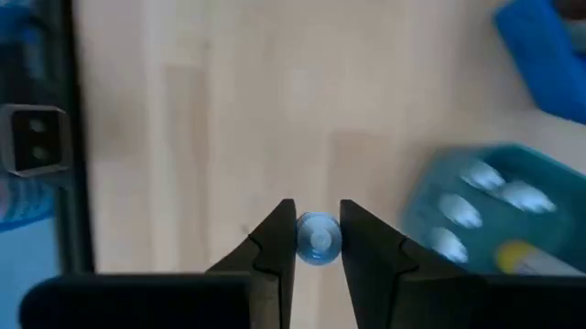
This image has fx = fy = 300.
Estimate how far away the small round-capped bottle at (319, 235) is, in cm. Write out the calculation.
Actual size ≈ 1.6 cm
Endpoints: (318, 265), (320, 212)
Apparent size = √((320 - 318)² + (265 - 212)²) = 53 px
Distance = focal length × actual size / apparent size = 300 × 1.6 / 53 = 9.1 cm
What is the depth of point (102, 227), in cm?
24.3
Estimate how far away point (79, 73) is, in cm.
22.2
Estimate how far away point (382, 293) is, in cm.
6.7
